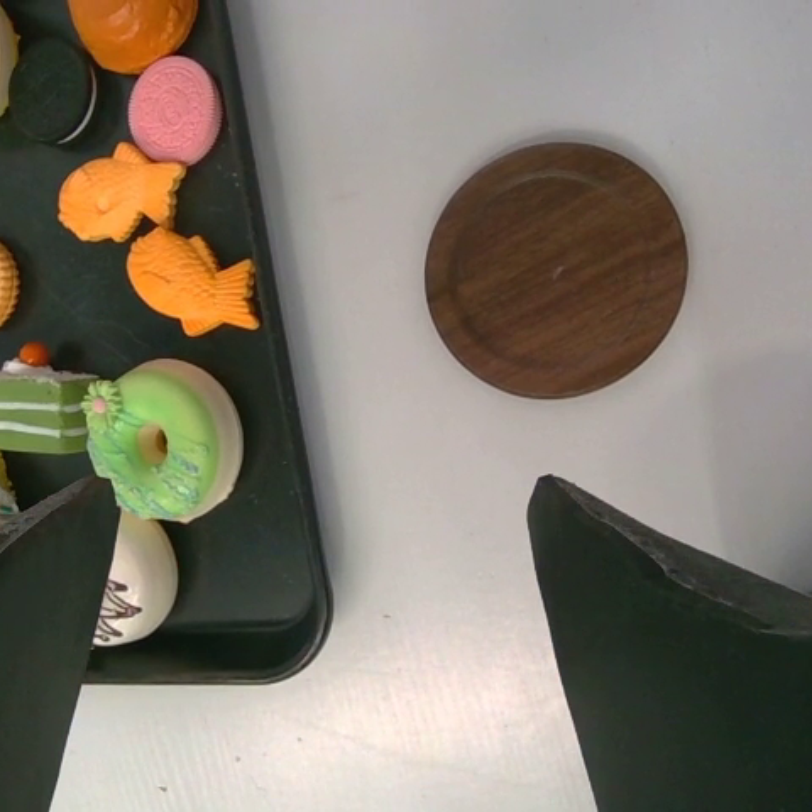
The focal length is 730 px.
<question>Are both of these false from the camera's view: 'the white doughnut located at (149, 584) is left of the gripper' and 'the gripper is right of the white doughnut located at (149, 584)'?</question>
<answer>no</answer>
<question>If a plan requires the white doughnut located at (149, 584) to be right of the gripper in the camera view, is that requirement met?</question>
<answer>no</answer>
